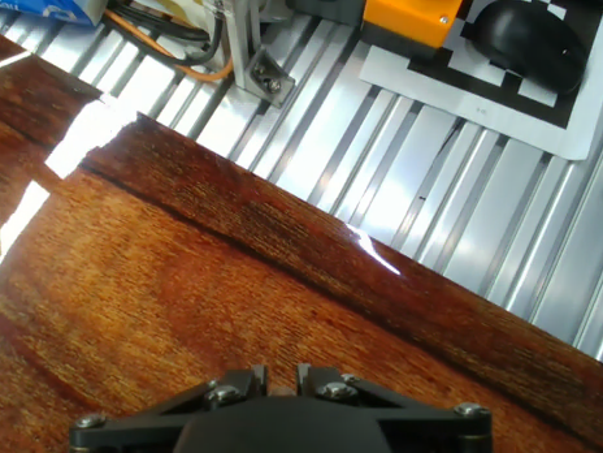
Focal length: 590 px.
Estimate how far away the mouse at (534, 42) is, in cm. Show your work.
True size ≈ 10.1 cm
Edge pixels: (479, 17), (585, 66)
Size in pixels = √((585 - 479)² + (66 - 17)²) = 117 px
Distance from the camera = focal length × true size / size in pixels = 590 × 10.1 / 117 = 50.9 cm
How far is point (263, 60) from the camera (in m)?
0.51
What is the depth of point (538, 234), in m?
0.50
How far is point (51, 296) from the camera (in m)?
0.47
